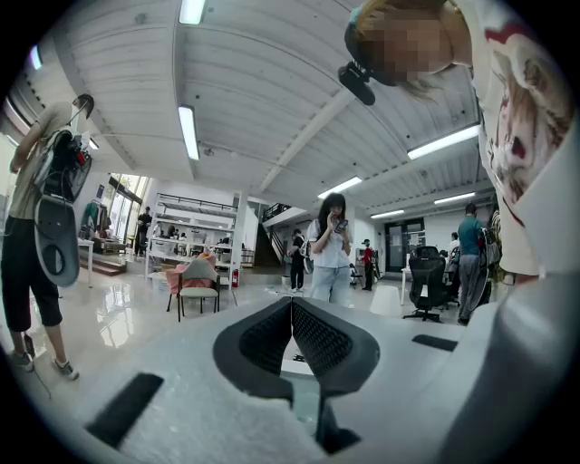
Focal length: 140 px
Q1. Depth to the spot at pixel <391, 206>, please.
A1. About 4.16 m.

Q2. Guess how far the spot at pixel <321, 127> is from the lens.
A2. About 1.65 m.

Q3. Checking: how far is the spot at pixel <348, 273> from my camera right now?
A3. About 1.15 m.

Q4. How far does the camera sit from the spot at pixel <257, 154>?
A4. About 2.55 m.

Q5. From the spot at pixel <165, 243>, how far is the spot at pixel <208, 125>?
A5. About 2.60 m.

